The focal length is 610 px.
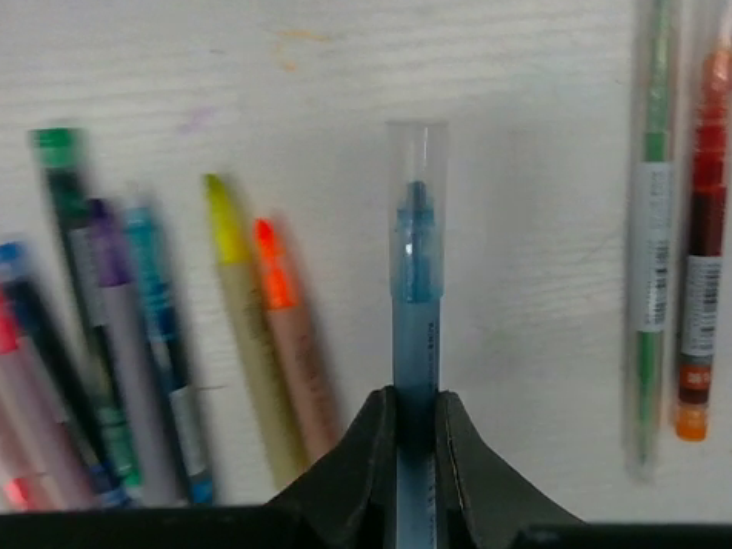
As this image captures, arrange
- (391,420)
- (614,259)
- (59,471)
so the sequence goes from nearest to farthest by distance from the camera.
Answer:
(391,420) → (614,259) → (59,471)

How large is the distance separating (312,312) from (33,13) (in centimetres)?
11.3

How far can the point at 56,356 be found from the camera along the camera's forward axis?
0.195 meters

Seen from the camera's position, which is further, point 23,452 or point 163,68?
point 23,452

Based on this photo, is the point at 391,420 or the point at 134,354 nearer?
the point at 391,420

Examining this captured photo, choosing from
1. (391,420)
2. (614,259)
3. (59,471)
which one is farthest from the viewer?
(59,471)

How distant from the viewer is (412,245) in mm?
126

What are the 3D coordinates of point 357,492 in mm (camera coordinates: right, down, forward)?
(-1, 30, 84)

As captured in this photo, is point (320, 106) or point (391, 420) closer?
point (391, 420)

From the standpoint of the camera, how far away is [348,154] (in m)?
0.174

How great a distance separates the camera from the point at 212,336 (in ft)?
0.633

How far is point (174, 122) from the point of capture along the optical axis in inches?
7.02

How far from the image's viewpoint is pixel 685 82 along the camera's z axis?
15.4cm

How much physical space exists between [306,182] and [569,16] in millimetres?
85

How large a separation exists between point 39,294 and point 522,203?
15.0 cm

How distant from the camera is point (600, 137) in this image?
16.3cm

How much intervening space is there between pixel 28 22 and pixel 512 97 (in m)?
0.136

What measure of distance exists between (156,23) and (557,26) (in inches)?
4.29

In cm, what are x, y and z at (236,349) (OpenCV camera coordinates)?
(-4.0, 2.4, 19.3)

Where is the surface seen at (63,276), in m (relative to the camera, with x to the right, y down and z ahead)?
(-0.092, 0.001, 0.194)

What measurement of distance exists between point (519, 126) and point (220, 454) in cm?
14.0

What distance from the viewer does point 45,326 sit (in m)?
0.194

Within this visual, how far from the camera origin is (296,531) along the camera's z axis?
0.127ft
